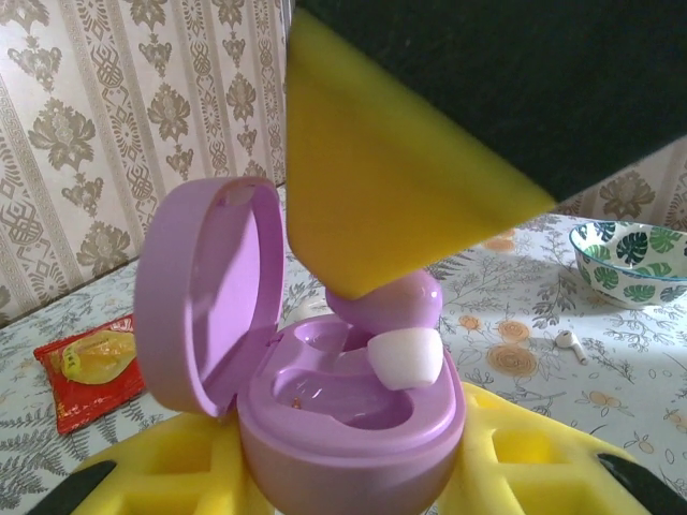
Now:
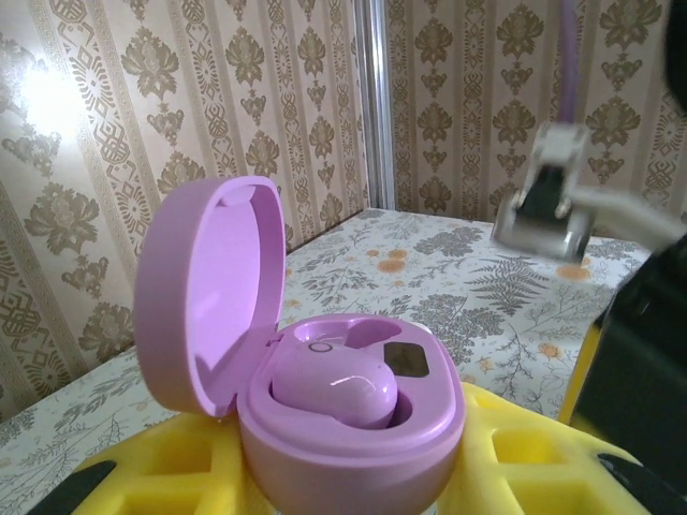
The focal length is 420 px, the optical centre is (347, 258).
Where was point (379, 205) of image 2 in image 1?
hidden
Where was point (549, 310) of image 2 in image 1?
[472, 282]
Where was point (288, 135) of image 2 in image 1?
[200, 92]
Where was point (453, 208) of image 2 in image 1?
hidden
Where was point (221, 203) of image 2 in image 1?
moved
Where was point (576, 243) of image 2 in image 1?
moved
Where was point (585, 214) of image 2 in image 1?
moved
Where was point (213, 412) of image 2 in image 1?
on the gripper
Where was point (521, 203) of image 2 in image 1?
moved
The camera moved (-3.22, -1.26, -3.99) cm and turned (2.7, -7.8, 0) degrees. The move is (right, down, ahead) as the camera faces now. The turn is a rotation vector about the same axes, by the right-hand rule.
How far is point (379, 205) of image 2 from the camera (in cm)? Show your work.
Match in image 1: hidden, so can't triangulate
Depth by eye: about 87.5 cm
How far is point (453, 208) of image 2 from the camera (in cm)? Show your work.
Match in image 1: hidden, so can't triangulate
Depth by eye: about 81.2 cm
